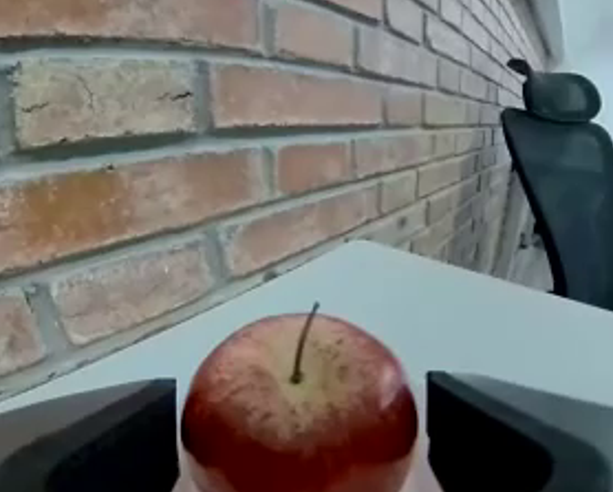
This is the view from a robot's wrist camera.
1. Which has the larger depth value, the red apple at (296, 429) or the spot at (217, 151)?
the spot at (217, 151)
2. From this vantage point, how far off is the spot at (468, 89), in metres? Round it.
approximately 0.57 metres
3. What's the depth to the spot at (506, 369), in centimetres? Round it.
approximately 18 centimetres
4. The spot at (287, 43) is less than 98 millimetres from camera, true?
no
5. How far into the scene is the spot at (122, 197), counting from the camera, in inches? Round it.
approximately 7 inches
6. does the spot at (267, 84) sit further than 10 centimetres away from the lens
yes
